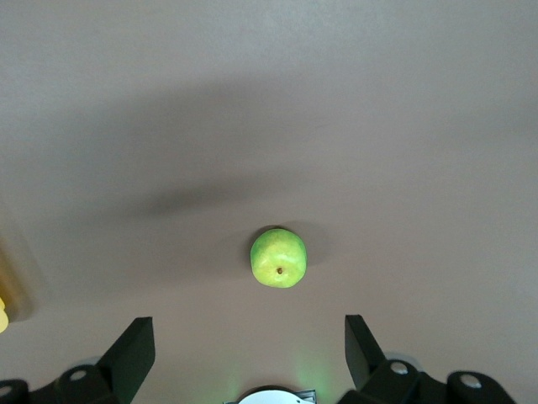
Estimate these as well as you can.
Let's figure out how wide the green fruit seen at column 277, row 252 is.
7.7 cm.

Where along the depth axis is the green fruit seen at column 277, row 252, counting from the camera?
43.7 cm.

